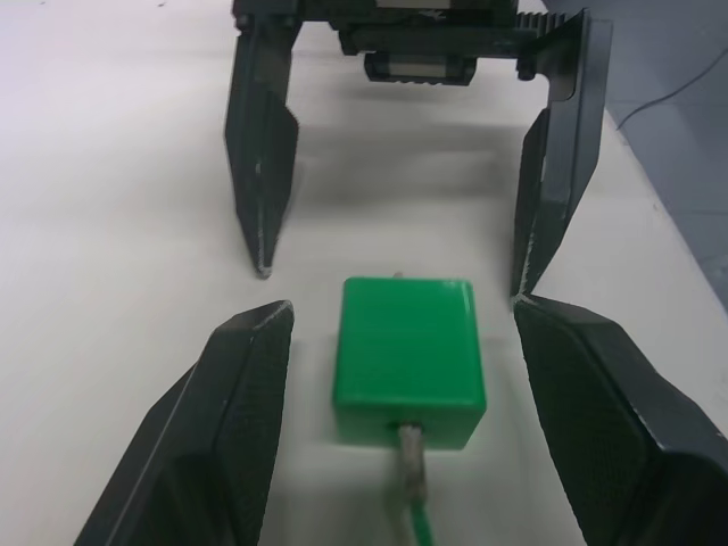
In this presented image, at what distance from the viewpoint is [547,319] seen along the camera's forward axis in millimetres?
79

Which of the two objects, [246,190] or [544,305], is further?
[246,190]

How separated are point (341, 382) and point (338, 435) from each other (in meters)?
0.02

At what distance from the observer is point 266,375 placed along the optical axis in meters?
0.08

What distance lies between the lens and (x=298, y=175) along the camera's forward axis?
0.15 meters

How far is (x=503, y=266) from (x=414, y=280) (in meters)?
0.04

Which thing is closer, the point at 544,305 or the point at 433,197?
the point at 544,305

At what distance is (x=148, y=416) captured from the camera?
63mm

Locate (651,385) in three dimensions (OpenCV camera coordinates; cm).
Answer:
(4.1, 1.6, 6.3)

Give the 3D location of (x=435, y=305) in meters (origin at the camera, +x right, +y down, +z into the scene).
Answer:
(0.015, 0.007, 0.093)

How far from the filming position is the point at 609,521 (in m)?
0.06

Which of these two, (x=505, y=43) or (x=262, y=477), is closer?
(x=262, y=477)

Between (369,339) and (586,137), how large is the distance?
0.08 m

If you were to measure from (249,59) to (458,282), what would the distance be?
0.272ft

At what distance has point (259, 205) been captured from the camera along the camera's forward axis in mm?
122

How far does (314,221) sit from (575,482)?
9.9 cm

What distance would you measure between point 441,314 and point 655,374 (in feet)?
0.13

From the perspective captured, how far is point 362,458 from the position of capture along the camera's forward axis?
95mm

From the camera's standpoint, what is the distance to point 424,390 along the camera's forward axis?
82 mm

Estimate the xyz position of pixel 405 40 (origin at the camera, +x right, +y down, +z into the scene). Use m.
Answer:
(0.012, -0.068, 0.131)

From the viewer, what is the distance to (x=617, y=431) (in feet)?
0.20
